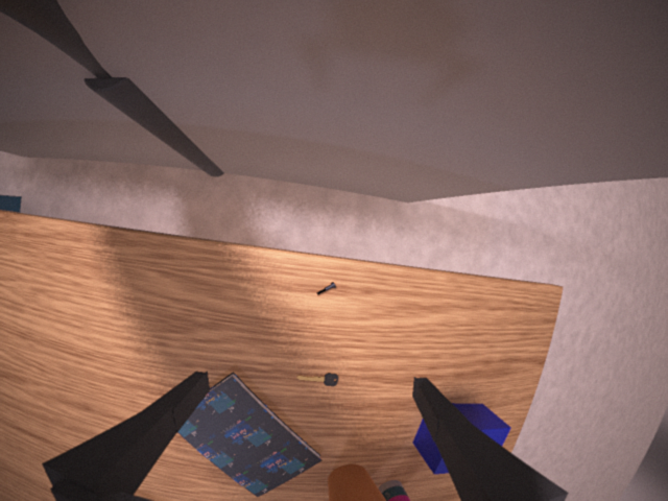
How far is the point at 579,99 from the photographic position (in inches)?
7.99

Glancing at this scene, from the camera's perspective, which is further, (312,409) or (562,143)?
(312,409)

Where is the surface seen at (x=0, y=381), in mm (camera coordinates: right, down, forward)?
(-543, 213, 291)

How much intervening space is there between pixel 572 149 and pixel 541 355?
1.109 feet

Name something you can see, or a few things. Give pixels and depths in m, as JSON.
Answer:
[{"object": "key", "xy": [326, 379], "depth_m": 0.381}, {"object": "book", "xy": [246, 438], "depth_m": 0.359}, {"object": "bolt", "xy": [327, 288], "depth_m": 0.367}]

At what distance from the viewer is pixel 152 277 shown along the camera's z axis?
0.34 m

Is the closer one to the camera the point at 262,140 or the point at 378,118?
the point at 378,118

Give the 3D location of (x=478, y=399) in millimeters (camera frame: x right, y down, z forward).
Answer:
(225, 232, 433)

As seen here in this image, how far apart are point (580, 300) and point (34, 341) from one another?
2.17m

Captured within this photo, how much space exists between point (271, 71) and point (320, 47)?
0.07m

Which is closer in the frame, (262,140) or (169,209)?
(262,140)

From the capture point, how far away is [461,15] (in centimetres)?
15.5

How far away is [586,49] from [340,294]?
34.2cm

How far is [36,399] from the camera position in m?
0.31

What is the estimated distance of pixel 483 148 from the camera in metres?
0.41

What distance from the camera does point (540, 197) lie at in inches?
52.50

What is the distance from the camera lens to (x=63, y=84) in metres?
0.28

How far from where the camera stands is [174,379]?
1.146 feet
